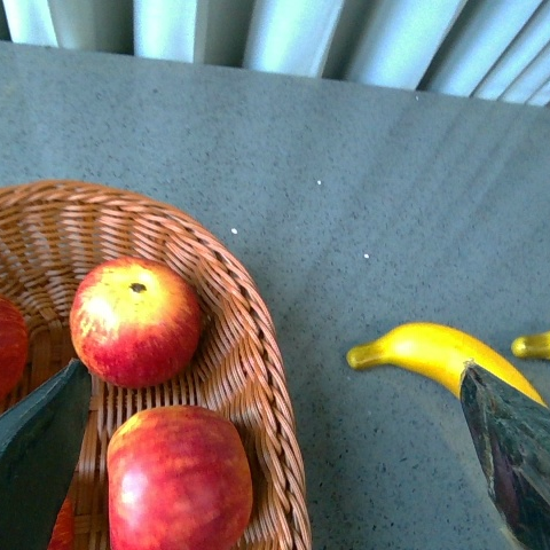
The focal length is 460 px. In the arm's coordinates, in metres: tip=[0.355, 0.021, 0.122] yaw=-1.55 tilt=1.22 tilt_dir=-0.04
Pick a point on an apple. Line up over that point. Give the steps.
Apple: pixel (180, 486)
Spot straight below the gripper: (201, 500)
Gap right in the image ~ -0.009 m
Gap up in the image ~ 0.004 m
Image right, in the arm's axes = (cos(yaw), sin(yaw)) = (cos(-1.55), sin(-1.55)) = (0.021, -1.000)
Image up, in the arm's axes = (-sin(yaw), cos(yaw)) = (1.000, 0.021)
Move = gap right * image right + gap up * image up = -0.009 * (0.021, -1.000) + 0.004 * (1.000, 0.021) = (0.004, 0.009) m
Target = tip + move = (0.355, 0.021) + (0.004, 0.009) = (0.359, 0.030) m
Distance to move = sqrt(0.004**2 + 0.009**2) = 0.010 m
Lined up before moving (within 0.02 m)? 0.010 < 0.02, so yes
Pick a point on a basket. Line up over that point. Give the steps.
Basket: pixel (28, 241)
Spot straight below the gripper: (201, 500)
Gap right in the image ~ -0.116 m
Gap up in the image ~ 0.157 m
Image right, in the arm's axes = (cos(yaw), sin(yaw)) = (cos(-1.55), sin(-1.55)) = (0.021, -1.000)
Image up, in the arm's axes = (-sin(yaw), cos(yaw)) = (1.000, 0.021)
Move = gap right * image right + gap up * image up = -0.116 * (0.021, -1.000) + 0.157 * (1.000, 0.021) = (0.155, 0.119) m
Target = tip + move = (0.355, 0.021) + (0.155, 0.119) = (0.510, 0.140) m
Distance to move = sqrt(0.155**2 + 0.119**2) = 0.195 m
Lined up before moving (within 0.02 m)? 0.195 >= 0.02, so no
